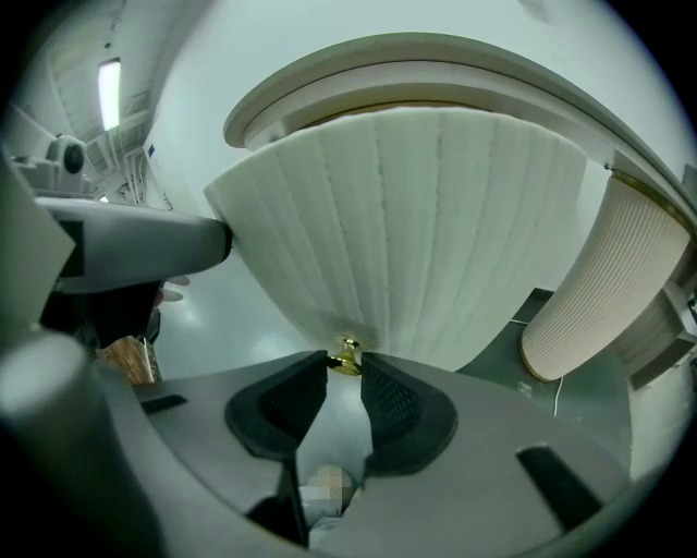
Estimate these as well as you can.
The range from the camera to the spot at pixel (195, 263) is six centimetres.
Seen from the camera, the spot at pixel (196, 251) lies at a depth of six centimetres.
